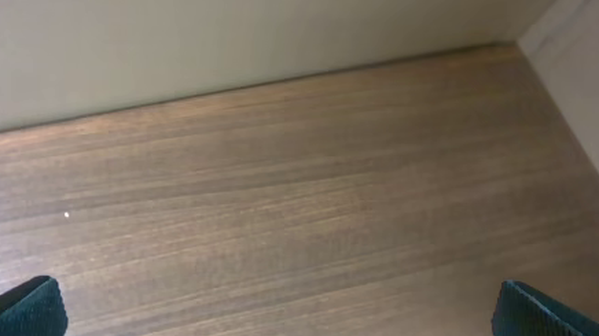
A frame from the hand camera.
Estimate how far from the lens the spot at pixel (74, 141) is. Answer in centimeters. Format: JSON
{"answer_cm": 46.6}

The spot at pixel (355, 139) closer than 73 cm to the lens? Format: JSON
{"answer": true}

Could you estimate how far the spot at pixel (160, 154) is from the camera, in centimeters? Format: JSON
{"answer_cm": 47.8}

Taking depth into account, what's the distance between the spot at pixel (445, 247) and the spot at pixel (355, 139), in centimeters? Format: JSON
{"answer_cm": 15.6}

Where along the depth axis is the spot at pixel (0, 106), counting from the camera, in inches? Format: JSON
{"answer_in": 16.6}

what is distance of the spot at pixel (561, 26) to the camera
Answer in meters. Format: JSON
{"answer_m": 0.574}

